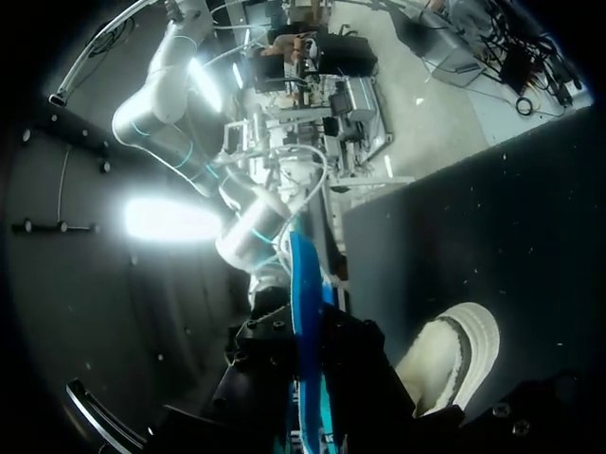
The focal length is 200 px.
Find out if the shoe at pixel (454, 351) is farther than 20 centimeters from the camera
no
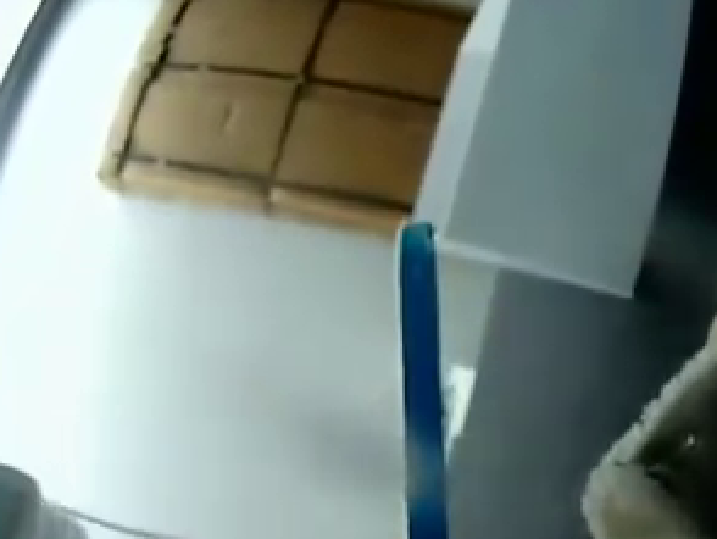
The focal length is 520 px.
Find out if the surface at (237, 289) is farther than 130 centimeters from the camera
yes
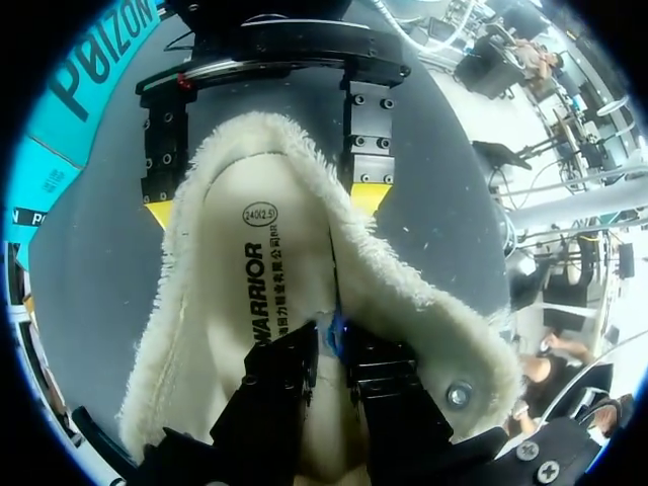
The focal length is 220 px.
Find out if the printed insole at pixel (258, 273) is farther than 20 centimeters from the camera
no
